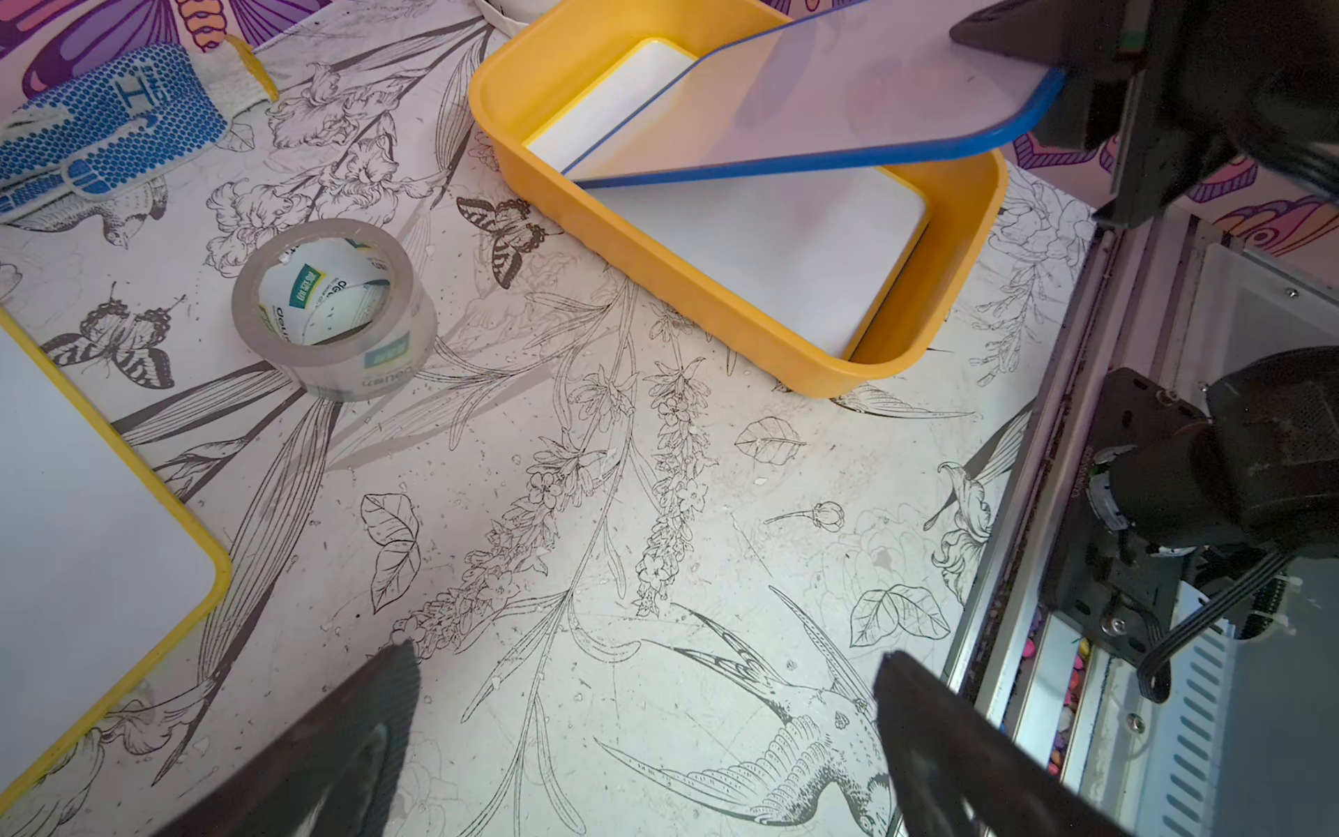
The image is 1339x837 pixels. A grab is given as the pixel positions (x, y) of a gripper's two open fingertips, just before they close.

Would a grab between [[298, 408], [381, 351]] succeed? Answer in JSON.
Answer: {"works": false, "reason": "finger_hits_object"}

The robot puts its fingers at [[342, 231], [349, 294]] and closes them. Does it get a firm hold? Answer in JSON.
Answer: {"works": true}

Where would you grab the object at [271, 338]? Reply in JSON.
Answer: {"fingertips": [[260, 379], [315, 340]]}

